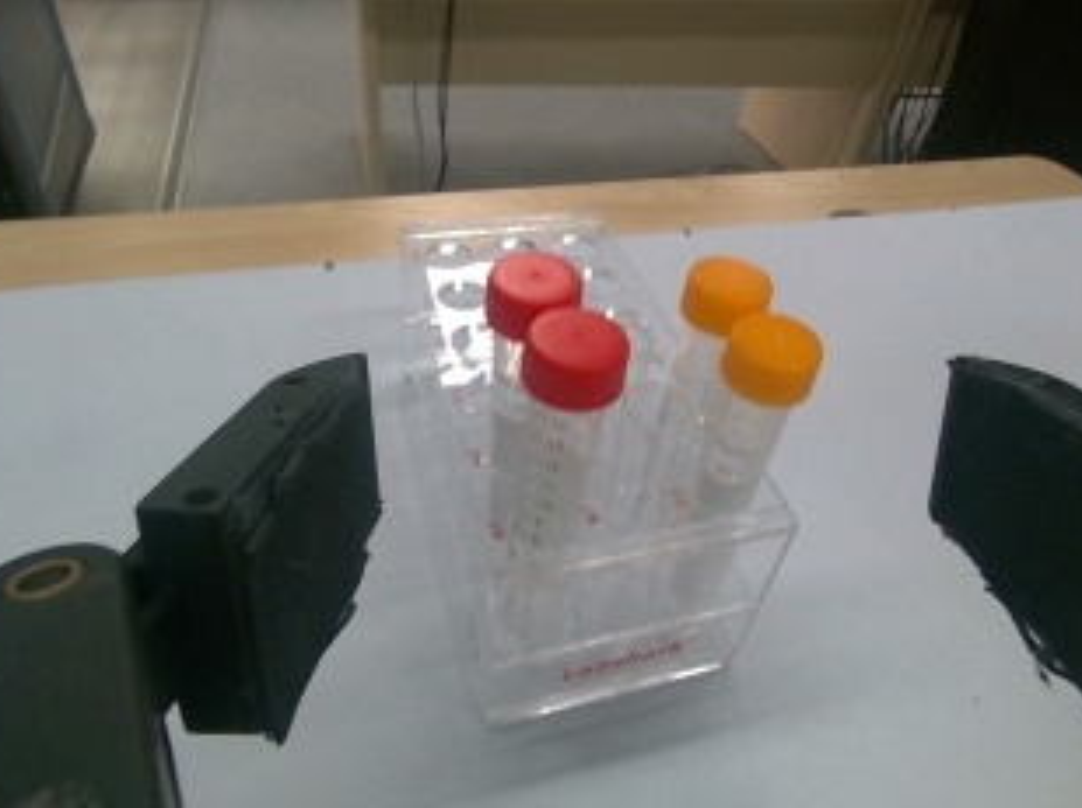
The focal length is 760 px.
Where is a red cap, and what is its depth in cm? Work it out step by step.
Position in the image: (576, 362)
Opposite edges: (527, 350), (624, 369)
Span in pixels = √((624 - 527)² + (369 - 350)²) = 99 px
True span ≈ 1.9 cm
Distance from the camera = focal length × true span / span in pixels = 760 × 1.9 / 99 = 14.6 cm
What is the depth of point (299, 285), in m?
0.365
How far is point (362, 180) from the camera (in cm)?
189.3
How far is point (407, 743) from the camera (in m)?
0.211
